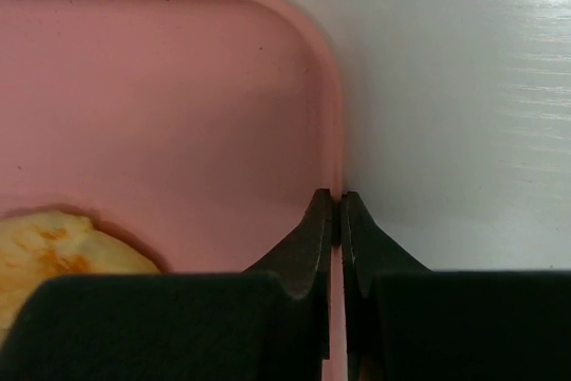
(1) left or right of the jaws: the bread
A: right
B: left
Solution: B
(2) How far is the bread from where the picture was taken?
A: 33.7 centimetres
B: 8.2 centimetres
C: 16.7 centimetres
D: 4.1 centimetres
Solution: C
